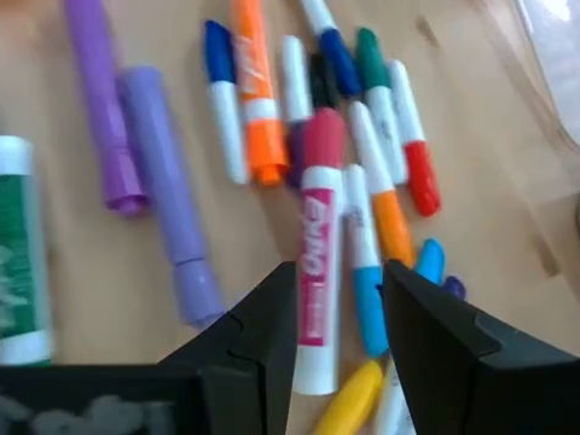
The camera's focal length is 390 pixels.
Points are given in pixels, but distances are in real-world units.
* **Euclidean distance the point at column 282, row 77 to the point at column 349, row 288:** 11.2 centimeters
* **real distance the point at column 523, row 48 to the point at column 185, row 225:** 22.4 centimeters
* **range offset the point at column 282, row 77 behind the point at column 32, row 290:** 5.0 centimeters
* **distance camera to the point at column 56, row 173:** 18.1 centimeters
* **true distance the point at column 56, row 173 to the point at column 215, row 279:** 8.6 centimeters
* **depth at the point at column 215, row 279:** 17.7 centimeters
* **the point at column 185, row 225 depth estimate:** 17.1 centimeters
